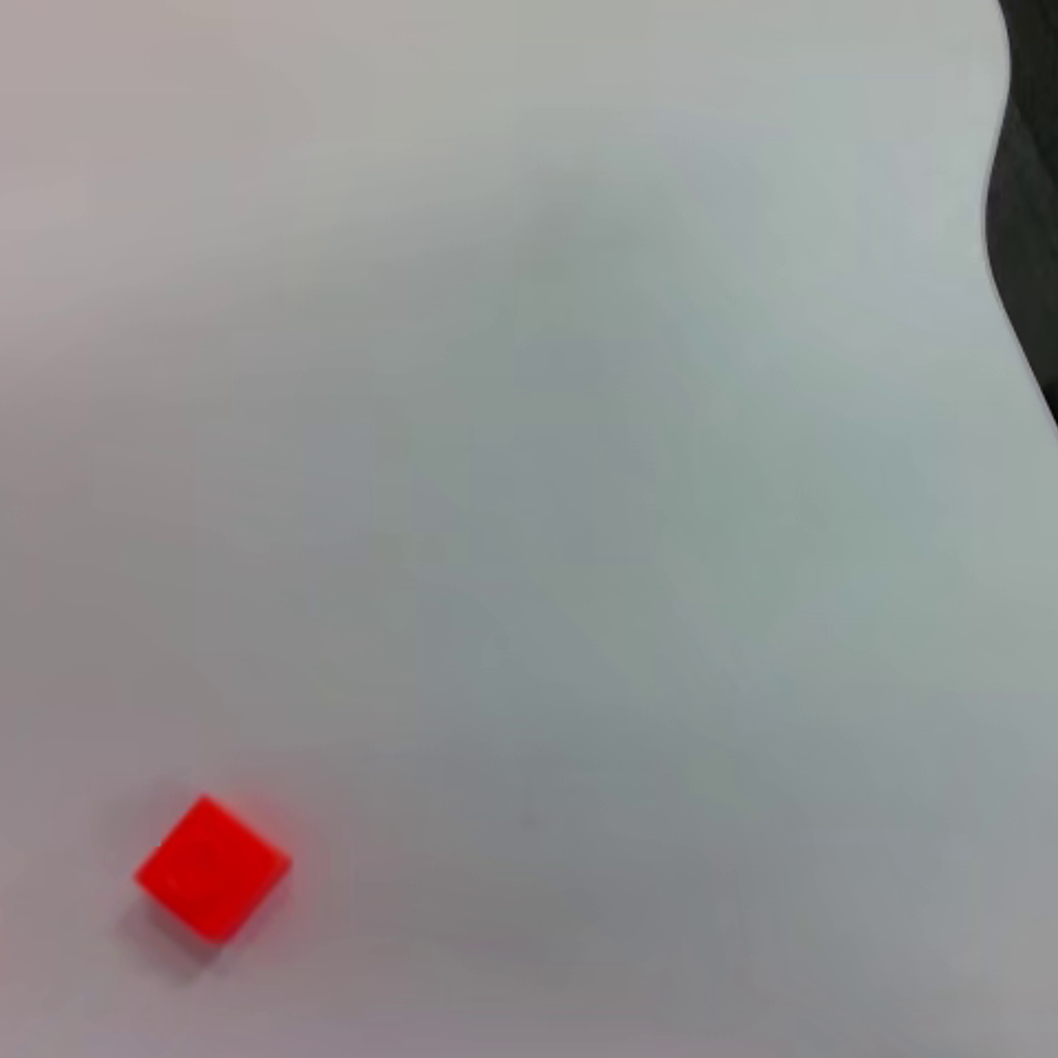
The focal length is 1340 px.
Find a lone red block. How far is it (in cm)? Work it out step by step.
Position in the image: (210, 867)
Endpoints: (171, 835), (254, 904)
Apparent span = √((254 - 171)² + (904 - 835)²) = 108 px
True span ≈ 1.6 cm
Depth = focal length · true span / apparent span = 1340 · 1.6 / 108 = 19.9 cm
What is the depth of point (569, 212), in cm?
24.5
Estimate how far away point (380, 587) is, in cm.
22.3
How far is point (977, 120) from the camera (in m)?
0.25
